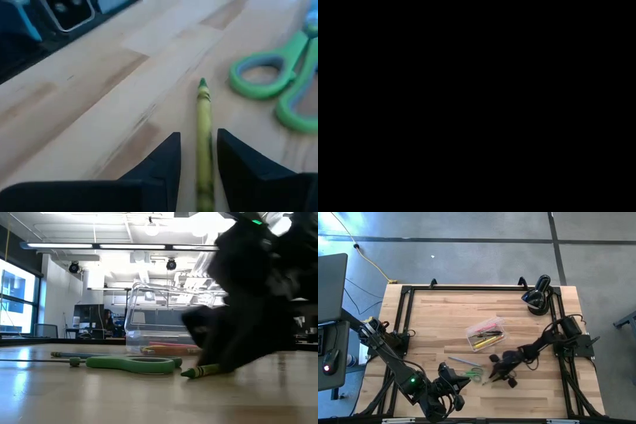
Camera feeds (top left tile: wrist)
- Find the gripper displacement, left-right and up-down in the camera view, that aligns it with the yellow-green crayon at pixel x=204, y=132. Report lengths in mm.
- Right by 3 mm, then up by 3 mm.
